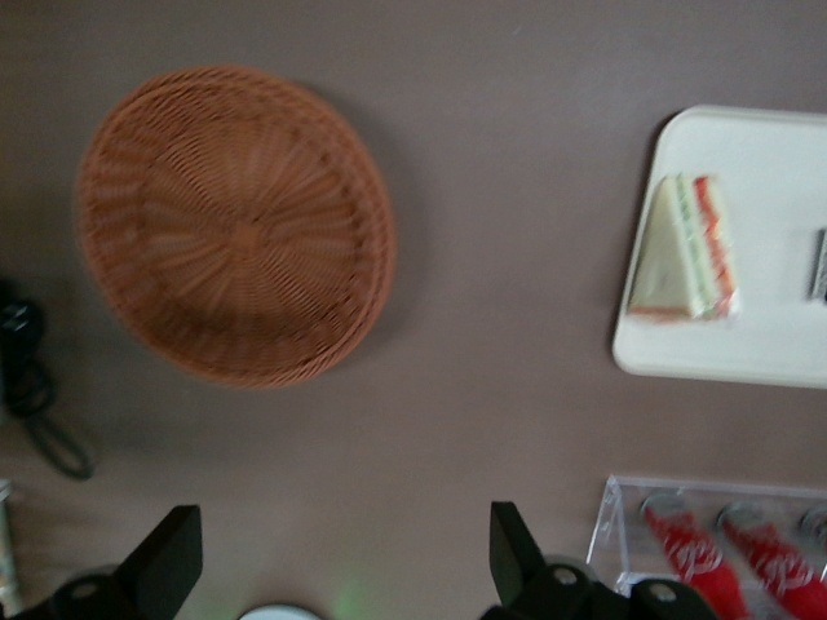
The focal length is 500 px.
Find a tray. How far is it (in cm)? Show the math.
Position in the image: (761, 344)
Opposite edges: (718, 381), (738, 109)
Size in pixels = √((738 − 718)² + (381 − 109)²) = 273 px
True size ≈ 27.2 cm
Depth = focal length × true size / size in pixels = 500 × 27.2 / 273 = 49.8 cm
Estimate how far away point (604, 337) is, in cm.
52.9
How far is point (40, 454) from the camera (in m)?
0.593
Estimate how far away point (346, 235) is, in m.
0.489
